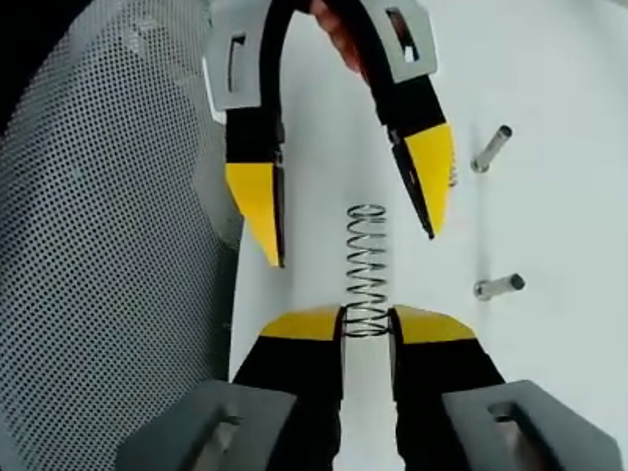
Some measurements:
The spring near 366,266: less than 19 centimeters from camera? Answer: no
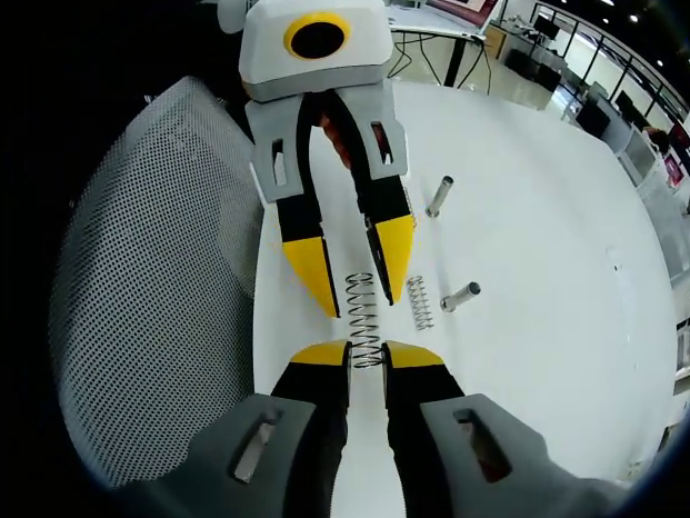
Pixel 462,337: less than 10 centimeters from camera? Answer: no
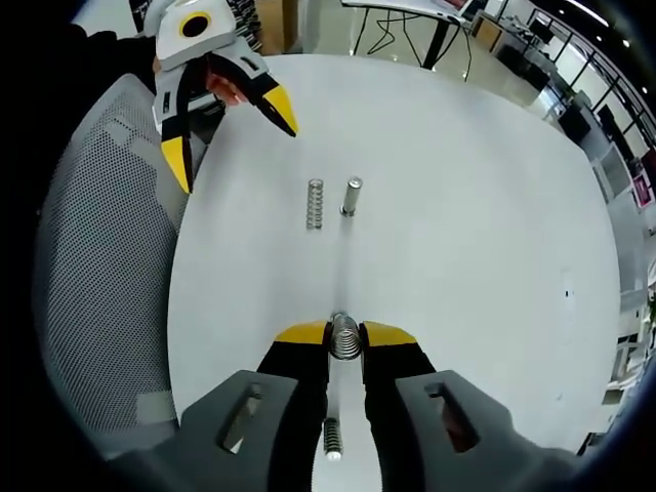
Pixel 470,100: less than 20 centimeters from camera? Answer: no
